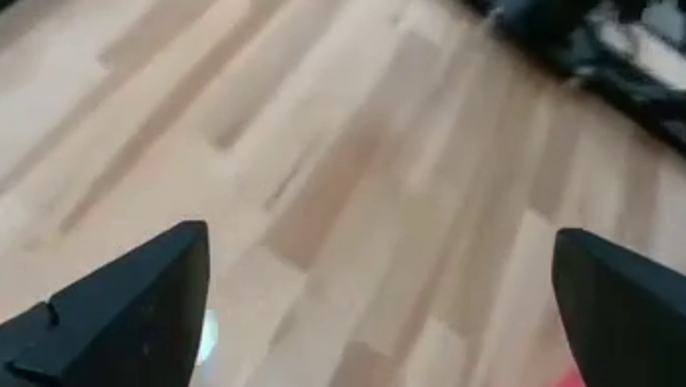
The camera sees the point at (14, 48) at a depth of 0.419 m.
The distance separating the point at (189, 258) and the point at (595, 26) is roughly 0.670 m.
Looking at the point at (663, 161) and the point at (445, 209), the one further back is the point at (663, 161).
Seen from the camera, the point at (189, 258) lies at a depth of 0.105 m.
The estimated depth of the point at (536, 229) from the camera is 0.539 m.
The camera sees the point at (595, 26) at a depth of 0.676 m.
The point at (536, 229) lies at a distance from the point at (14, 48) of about 0.418 m.
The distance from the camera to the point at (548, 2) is 0.634 m.
